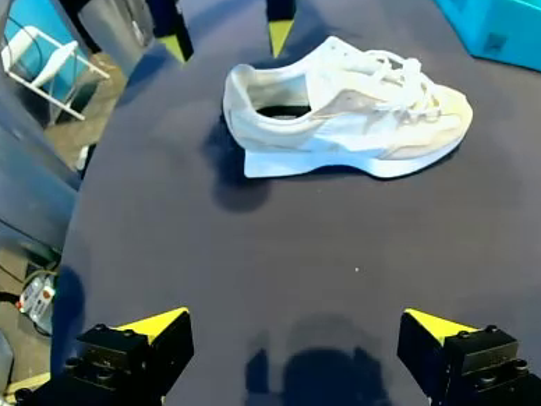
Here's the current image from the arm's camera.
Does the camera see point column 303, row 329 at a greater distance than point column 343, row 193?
No.

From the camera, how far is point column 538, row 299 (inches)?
8.4

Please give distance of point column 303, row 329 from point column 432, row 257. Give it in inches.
6.0

